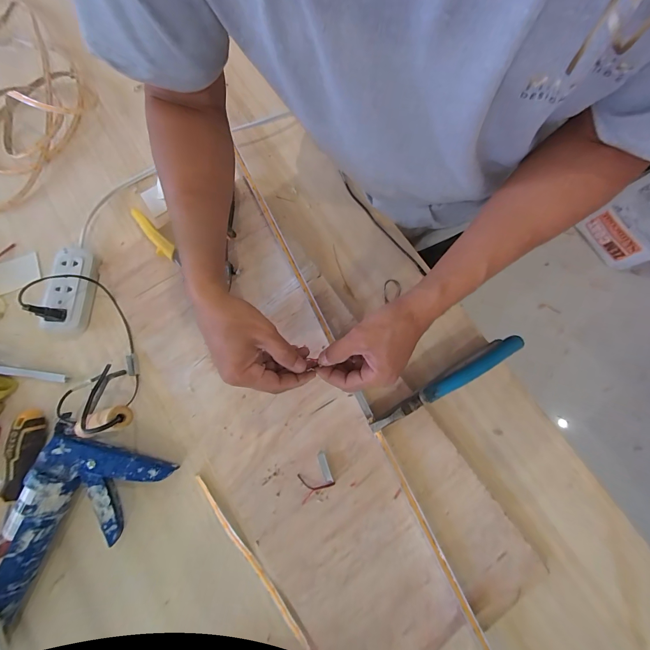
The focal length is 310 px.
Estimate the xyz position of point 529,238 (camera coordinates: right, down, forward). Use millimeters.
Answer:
(184, -79, 278)

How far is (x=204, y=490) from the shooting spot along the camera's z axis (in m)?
0.397

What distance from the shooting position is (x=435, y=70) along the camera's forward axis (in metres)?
0.196

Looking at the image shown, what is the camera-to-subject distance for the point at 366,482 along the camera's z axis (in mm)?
387

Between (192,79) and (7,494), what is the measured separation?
498mm

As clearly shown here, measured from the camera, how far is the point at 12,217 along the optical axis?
48.2 cm

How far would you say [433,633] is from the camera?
1.169ft

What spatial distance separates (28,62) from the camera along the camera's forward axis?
1.706ft

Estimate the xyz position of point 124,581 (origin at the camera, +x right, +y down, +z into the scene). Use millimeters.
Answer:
(-235, 299, 384)

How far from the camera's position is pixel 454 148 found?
25.0 cm

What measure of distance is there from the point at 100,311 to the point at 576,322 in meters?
1.486

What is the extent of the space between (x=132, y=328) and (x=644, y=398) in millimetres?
1592

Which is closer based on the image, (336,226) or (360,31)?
(360,31)

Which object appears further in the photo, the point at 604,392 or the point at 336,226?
the point at 604,392

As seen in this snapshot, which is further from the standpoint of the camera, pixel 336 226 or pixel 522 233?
pixel 336 226

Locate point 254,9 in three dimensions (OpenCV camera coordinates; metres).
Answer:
(-0.046, -0.209, 0.196)

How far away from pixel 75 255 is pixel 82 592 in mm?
426

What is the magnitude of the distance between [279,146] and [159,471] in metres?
0.492

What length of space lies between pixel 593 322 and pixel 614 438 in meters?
0.411

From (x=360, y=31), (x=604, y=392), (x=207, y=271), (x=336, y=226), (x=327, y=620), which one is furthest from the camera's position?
(x=604, y=392)

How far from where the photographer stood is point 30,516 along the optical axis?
352 millimetres

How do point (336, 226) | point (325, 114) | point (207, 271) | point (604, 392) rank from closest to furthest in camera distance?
point (325, 114) < point (207, 271) < point (336, 226) < point (604, 392)

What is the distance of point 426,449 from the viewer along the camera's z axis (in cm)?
39.2
